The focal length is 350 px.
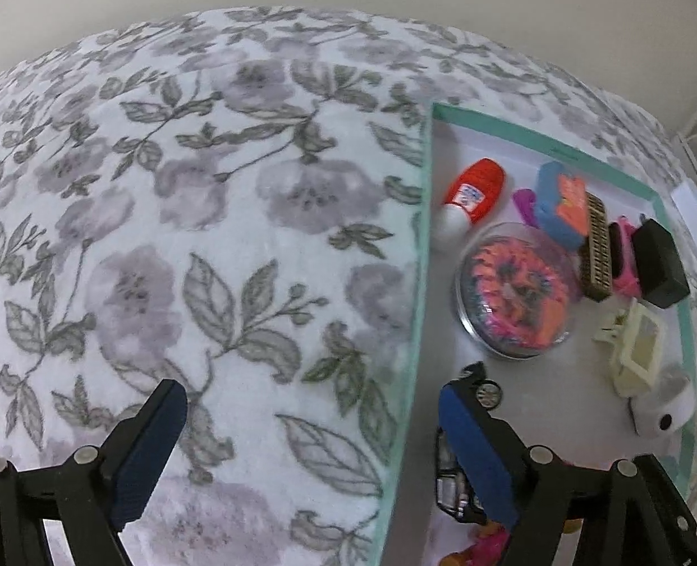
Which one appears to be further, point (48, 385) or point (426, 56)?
point (426, 56)

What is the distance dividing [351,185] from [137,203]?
14.0 centimetres

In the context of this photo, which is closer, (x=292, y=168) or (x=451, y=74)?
(x=292, y=168)

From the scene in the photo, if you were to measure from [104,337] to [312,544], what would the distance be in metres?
0.156

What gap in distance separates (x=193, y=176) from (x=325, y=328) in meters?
0.132

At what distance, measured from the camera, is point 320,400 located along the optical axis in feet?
0.512

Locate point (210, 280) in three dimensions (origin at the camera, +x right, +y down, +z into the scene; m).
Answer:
(-0.073, -0.002, 0.175)

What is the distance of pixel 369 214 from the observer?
0.651ft

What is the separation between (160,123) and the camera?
0.221m

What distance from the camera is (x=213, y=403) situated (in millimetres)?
150

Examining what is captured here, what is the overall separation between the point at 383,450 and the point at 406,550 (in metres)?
0.054

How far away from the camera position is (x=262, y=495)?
0.444 feet

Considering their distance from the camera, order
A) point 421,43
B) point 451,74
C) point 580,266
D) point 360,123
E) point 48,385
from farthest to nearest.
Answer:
point 421,43, point 451,74, point 360,123, point 580,266, point 48,385

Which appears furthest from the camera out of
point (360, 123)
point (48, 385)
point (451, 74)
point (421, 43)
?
point (421, 43)

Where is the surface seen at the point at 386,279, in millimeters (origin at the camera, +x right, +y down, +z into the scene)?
(20, -2, 183)

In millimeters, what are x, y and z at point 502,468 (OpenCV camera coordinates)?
(39, 45, 70)

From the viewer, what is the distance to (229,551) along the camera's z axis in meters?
0.121

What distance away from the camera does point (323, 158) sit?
213 mm

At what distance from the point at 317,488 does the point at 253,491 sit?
30 millimetres

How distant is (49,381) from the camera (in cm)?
14.0

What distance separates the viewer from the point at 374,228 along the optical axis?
0.195 m

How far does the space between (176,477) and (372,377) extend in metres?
0.110

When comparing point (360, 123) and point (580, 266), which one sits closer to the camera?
point (580, 266)
